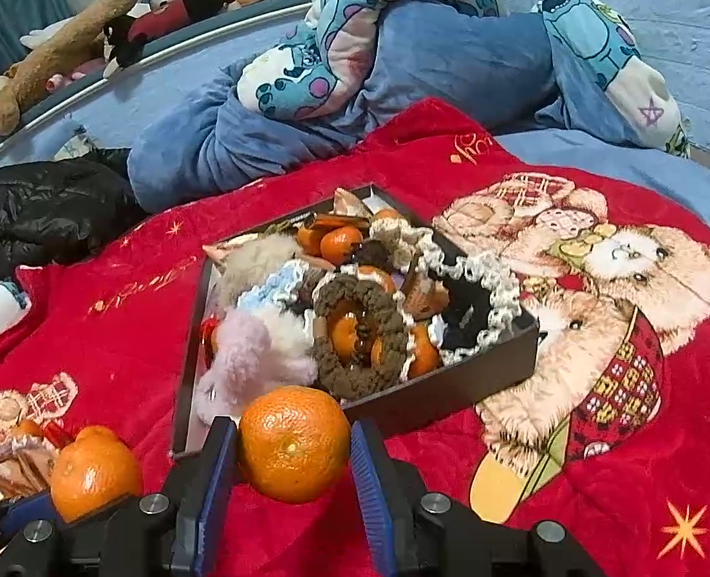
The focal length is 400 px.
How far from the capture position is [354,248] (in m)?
0.331

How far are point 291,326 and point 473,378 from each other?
0.352 feet

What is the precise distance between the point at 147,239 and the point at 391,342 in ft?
1.988

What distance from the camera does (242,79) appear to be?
2.386 feet

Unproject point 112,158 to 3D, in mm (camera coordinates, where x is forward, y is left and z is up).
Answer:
(977, 698, 408)

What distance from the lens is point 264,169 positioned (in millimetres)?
735

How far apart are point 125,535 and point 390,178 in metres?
0.523

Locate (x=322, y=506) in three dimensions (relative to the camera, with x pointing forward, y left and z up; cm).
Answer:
(18.4, 1.4, -11.3)

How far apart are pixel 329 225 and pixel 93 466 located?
0.306 meters

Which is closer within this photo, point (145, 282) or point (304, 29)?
point (145, 282)

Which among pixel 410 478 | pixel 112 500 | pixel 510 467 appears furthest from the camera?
pixel 510 467

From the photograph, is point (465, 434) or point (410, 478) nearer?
point (410, 478)

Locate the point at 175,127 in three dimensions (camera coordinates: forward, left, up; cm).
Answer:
(73.8, 36.8, 35.5)

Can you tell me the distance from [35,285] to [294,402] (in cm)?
74.2

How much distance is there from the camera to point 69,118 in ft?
3.390

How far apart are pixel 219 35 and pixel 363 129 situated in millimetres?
755

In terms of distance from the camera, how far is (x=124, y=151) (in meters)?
1.004

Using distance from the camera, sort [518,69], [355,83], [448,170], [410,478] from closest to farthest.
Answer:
[410,478]
[448,170]
[518,69]
[355,83]

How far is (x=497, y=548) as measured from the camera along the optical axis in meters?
0.065

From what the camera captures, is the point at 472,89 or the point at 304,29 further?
the point at 304,29

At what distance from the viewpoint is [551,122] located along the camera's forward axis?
63.9 cm

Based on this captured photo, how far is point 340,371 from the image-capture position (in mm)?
220

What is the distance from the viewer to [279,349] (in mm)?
210
